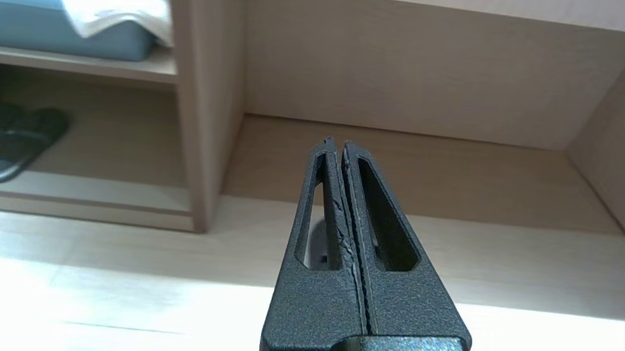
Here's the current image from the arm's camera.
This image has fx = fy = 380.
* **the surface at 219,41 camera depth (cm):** 78
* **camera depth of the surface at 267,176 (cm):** 111
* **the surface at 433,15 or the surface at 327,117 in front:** surface at 433,15
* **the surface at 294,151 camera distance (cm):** 120
